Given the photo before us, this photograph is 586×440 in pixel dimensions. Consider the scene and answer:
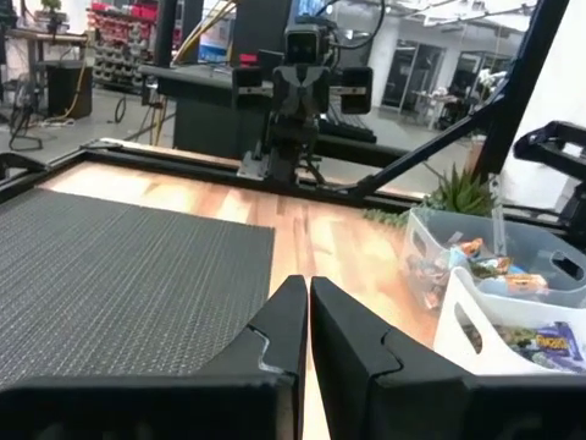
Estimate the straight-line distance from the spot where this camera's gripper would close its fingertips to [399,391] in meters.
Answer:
0.06

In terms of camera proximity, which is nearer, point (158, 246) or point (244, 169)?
point (158, 246)

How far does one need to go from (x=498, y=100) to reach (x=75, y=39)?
13.219 ft

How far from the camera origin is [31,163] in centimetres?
55.6

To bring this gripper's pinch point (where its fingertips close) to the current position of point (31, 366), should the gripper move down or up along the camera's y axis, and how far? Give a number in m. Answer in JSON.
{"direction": "down", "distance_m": 0.084}

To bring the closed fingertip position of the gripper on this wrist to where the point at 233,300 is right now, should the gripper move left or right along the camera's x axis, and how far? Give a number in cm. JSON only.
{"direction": "left", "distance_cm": 6.3}

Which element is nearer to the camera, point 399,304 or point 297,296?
point 297,296

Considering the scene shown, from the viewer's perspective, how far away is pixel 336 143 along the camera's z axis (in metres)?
1.01

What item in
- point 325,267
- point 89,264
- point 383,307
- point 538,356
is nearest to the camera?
point 538,356

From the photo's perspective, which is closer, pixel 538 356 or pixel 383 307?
pixel 538 356

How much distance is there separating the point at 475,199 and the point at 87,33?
419.2 cm

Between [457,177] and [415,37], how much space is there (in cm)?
353.7

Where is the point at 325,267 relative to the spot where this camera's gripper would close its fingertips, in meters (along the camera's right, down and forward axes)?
(0.035, 0.037, 0.377)

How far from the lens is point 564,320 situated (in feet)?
1.31

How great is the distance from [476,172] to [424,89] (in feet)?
11.20

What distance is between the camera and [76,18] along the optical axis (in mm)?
3715

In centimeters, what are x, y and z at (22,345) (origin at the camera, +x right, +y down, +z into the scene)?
(-20.4, 9.4, 28.4)

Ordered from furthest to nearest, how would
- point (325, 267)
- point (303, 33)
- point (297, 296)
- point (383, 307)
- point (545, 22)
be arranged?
point (545, 22)
point (303, 33)
point (325, 267)
point (383, 307)
point (297, 296)

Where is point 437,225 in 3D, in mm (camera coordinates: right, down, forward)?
(206, 8, 577)

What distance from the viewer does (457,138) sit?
70.2 cm

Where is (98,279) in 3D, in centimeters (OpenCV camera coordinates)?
(-19.0, 5.8, 37.5)

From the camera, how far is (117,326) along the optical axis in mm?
323

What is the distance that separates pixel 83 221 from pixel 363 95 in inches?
15.53

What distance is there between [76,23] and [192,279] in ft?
14.28

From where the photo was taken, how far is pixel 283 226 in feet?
1.86

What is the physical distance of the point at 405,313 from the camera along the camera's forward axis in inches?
16.90

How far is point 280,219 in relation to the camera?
23.30 inches
